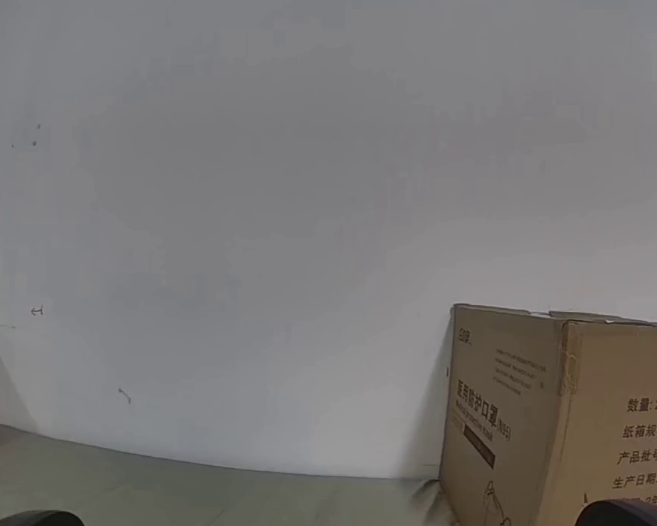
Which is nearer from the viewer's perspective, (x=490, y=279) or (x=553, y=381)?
(x=553, y=381)

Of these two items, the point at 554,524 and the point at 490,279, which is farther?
the point at 490,279

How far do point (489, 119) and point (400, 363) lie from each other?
2.431ft

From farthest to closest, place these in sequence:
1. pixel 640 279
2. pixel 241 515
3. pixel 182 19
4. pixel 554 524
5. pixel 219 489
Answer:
pixel 182 19 → pixel 640 279 → pixel 219 489 → pixel 241 515 → pixel 554 524

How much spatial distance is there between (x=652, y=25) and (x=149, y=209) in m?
1.883

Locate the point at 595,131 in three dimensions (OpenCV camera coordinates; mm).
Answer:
(826, -427, 1133)

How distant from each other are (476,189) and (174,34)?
1.043m

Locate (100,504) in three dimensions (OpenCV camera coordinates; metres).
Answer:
(-0.518, 0.529, 0.767)

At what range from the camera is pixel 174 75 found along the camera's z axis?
1184 millimetres

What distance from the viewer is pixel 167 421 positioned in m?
1.115

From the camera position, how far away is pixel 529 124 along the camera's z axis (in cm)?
114.1

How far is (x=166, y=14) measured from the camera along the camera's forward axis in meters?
1.201

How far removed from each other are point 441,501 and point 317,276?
671 millimetres

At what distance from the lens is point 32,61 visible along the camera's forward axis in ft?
3.955

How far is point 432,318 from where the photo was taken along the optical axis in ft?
3.669

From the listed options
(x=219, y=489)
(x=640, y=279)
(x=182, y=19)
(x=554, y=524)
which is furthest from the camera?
(x=182, y=19)

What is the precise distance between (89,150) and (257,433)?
99.2 centimetres

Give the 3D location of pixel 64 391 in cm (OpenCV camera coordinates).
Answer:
(-83.0, 38.5, 112.9)

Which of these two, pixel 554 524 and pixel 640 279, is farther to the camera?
pixel 640 279

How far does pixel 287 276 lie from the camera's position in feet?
3.725

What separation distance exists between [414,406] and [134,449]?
0.839 metres

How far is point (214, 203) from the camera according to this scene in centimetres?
115.3

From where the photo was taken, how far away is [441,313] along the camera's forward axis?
3.670 ft
